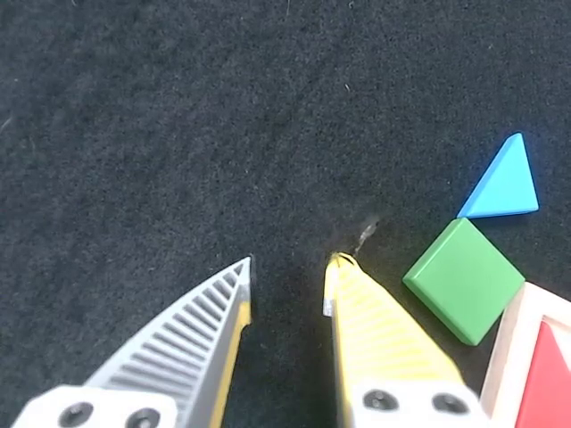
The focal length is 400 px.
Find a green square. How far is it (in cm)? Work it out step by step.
Location: (462, 278)
Edges: (430, 246), (499, 315)
Apparent size = √((499 - 430)² + (315 - 246)²) = 98 px
Actual size ≈ 3.5 cm
Distance = focal length · actual size / apparent size = 400 · 3.5 / 98 = 14.3 cm
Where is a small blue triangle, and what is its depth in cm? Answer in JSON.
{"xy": [504, 192], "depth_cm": 16.2}
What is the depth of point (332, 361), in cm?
14.5
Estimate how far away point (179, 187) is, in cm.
14.8
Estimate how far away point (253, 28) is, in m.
0.165
